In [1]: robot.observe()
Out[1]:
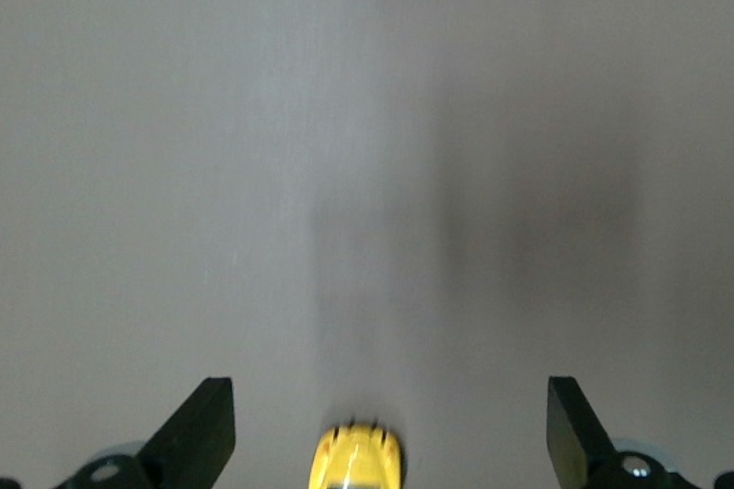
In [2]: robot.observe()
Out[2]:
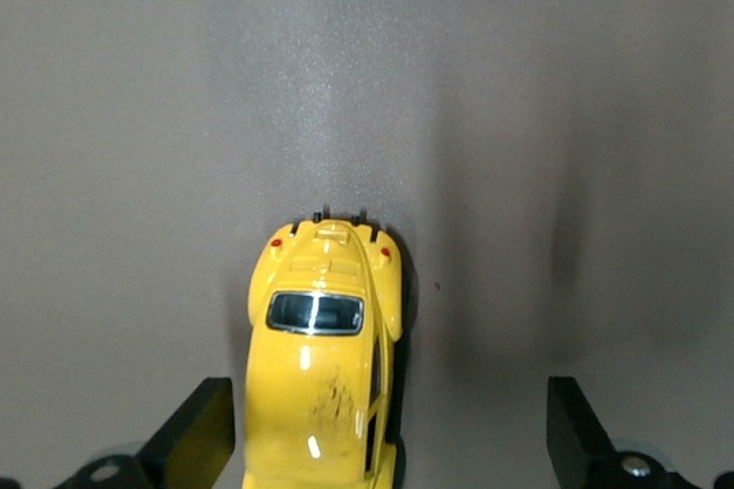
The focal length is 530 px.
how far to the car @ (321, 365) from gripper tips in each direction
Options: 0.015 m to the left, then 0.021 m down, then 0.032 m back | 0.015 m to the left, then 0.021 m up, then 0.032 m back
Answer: 0.015 m to the left, then 0.021 m up, then 0.032 m back
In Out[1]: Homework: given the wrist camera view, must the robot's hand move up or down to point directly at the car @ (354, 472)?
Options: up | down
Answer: down
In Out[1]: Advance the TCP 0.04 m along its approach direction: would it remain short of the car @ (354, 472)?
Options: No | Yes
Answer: Yes
